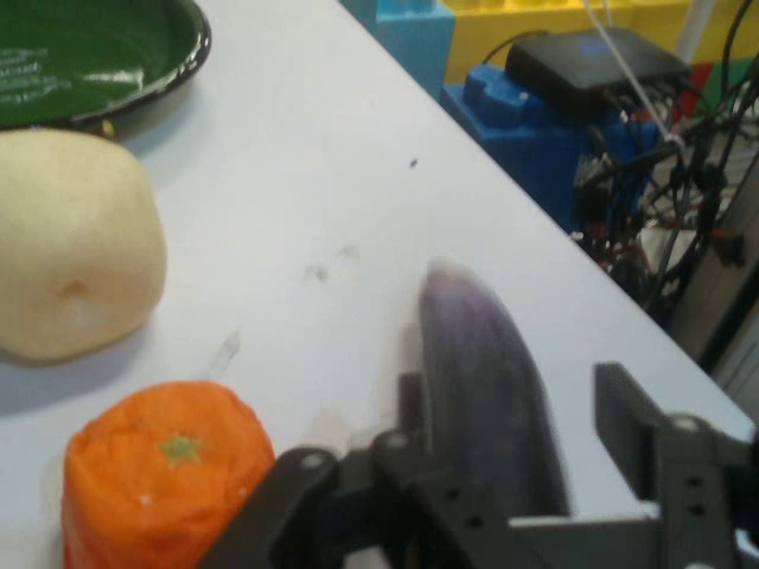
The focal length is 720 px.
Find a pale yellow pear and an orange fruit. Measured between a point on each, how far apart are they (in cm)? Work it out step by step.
Pale yellow pear: pixel (71, 243), depth ~ 21.2 cm
Orange fruit: pixel (165, 473), depth ~ 16.6 cm
Difference in the image plane ~ 6.9 cm
Depth difference = 21.2 - 16.6 = 4.6 cm
Total distance = sqrt(difference in the image plane**2 + depth difference**2) = sqrt(6.9**2 + 4.6**2) = 8.3 cm
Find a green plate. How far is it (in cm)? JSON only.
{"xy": [107, 46], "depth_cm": 42.0}
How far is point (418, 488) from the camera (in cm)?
11.7
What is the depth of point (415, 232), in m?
0.331
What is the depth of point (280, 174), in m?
0.355
